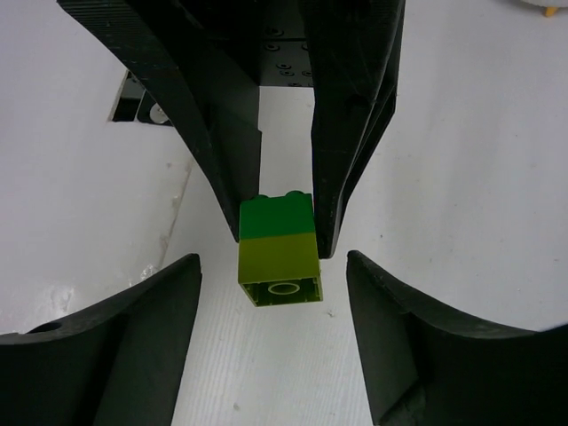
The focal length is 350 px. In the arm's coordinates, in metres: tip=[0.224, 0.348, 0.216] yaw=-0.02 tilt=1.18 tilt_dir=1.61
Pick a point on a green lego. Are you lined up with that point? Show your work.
Green lego: at (279, 261)
Going straight down, the gripper lands at: (273, 260)
Error right in the image ≈ 0.004 m
Error up in the image ≈ -0.002 m
Image right, in the arm's axes = (cos(yaw), sin(yaw)) = (cos(-0.02), sin(-0.02)) = (1.000, -0.020)
Image up, in the arm's axes = (-sin(yaw), cos(yaw)) = (0.020, 1.000)
Move = error right · image right + error up · image up = 0.004 · (1.000, -0.020) + (-0.002) · (0.020, 1.000) = (0.004, -0.002) m
Goal = tip + move = (0.224, 0.348) + (0.004, -0.002) = (0.228, 0.346) m
Length of the move = √(0.004² + (-0.002)²) = 0.004 m
Lined up (within 0.02 m)? 0.004 < 0.02, so yes
